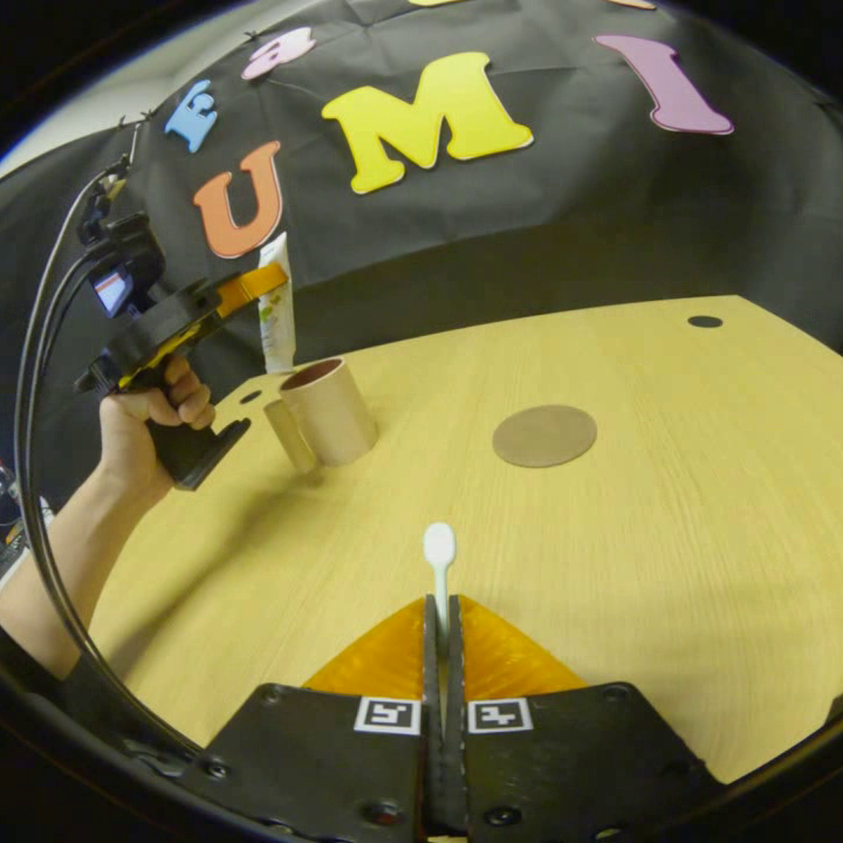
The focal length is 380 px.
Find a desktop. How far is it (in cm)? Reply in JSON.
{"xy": [694, 526], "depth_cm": 20.4}
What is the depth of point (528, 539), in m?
0.242
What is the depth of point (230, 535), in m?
0.326
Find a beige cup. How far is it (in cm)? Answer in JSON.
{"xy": [330, 410], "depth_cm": 35.2}
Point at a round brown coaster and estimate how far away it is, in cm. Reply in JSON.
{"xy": [545, 434], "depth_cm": 33.9}
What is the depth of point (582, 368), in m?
0.438
